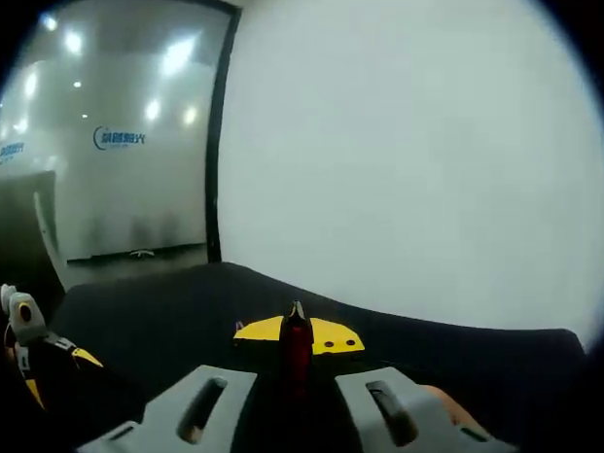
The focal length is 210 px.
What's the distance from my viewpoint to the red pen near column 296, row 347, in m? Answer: 0.100
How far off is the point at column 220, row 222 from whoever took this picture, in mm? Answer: 823
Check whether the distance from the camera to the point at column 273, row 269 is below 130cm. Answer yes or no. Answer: Yes.
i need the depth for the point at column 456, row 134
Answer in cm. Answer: 26.5
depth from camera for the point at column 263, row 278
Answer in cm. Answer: 62.6
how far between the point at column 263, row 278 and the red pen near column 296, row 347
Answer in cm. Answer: 54.8
